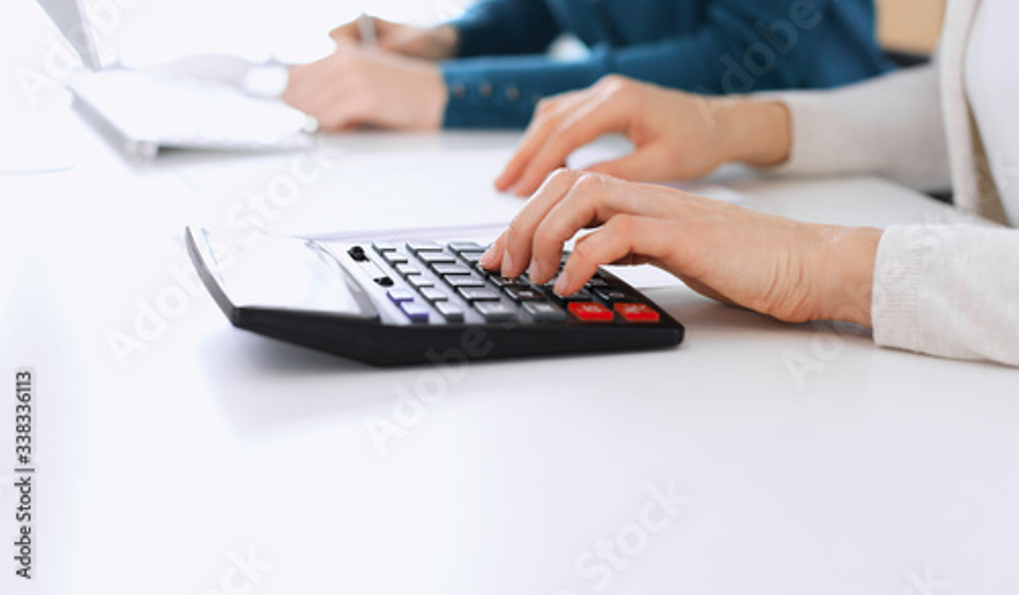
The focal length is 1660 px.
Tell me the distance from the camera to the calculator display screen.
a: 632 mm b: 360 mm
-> a
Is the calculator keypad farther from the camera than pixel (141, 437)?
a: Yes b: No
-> a
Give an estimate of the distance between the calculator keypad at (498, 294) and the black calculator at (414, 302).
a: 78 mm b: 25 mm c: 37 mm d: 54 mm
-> c
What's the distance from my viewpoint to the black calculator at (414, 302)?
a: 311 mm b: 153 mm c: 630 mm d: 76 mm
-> c
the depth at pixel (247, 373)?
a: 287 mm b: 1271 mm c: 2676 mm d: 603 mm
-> d
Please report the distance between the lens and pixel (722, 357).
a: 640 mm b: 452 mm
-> a
